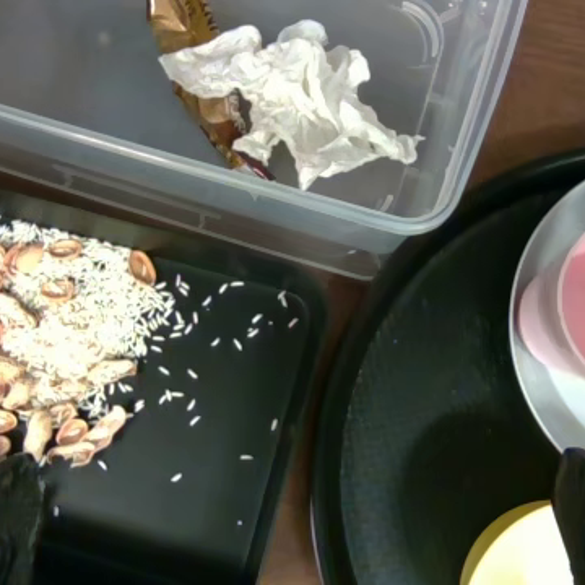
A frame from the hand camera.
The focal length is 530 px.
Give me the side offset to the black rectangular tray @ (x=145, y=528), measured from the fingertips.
left 0.084 metres

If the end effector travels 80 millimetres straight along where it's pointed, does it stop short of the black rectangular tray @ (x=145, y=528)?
yes

